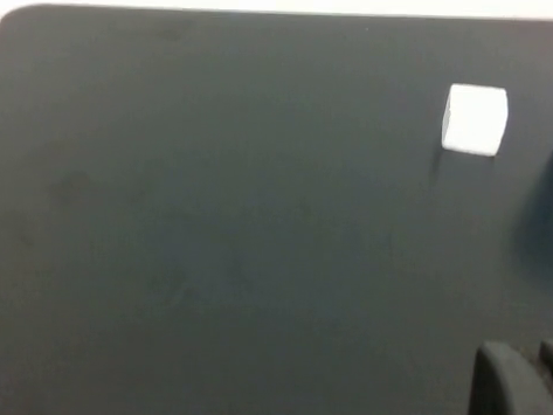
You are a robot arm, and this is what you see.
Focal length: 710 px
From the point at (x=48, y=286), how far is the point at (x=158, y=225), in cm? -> The vector from the point at (x=48, y=286) to the point at (x=158, y=225) has a length of 6.7 cm.
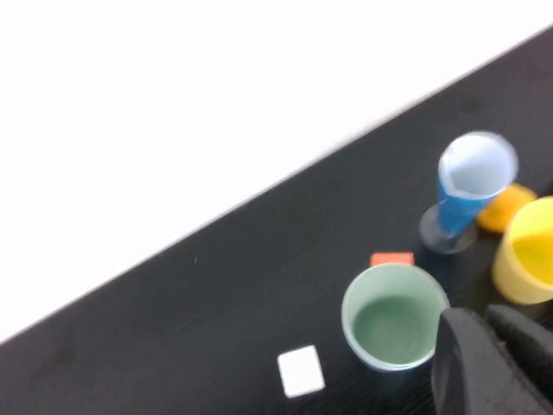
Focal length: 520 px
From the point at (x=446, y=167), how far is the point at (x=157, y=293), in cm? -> The vector from the point at (x=446, y=167) to the point at (x=157, y=293) has a length of 31.9 cm.
